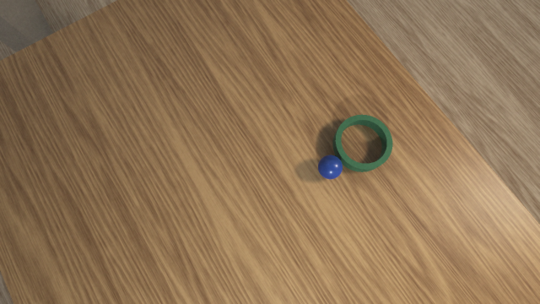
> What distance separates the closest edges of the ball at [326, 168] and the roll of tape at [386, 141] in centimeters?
around 0.5 centimetres
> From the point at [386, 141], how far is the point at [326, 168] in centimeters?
around 11.6 centimetres
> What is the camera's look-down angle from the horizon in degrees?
around 75°
